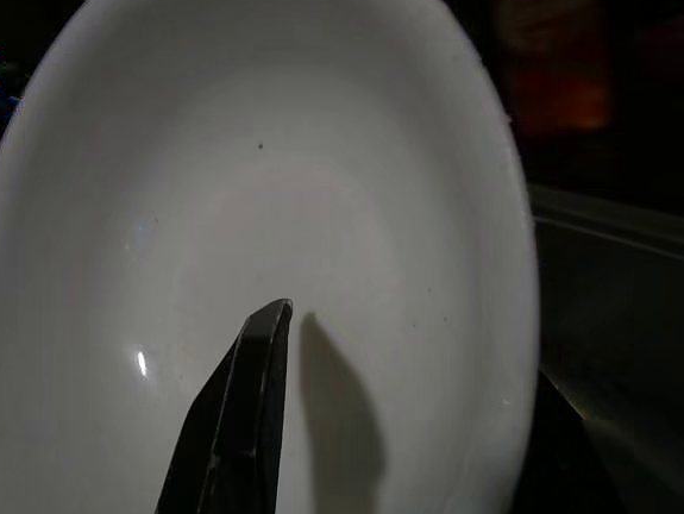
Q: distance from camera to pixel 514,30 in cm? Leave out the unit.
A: 44.8
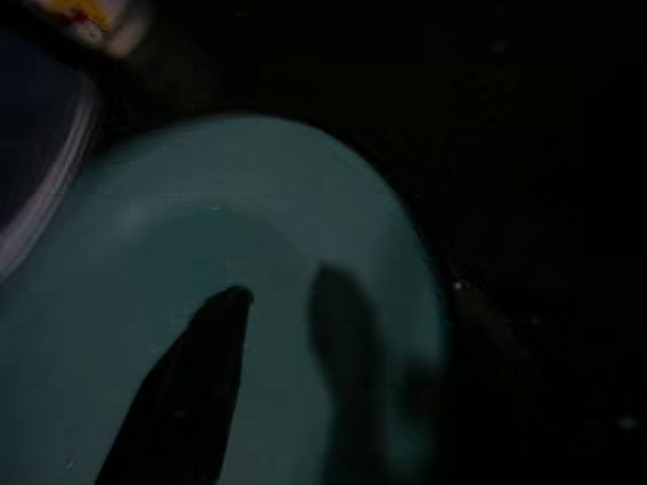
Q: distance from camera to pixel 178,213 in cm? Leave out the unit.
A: 18.3
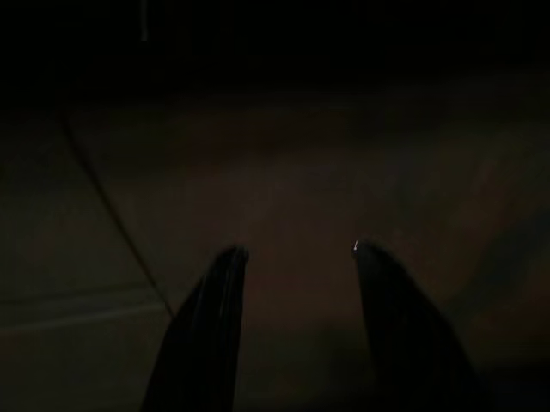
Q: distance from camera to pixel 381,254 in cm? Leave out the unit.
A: 9.3
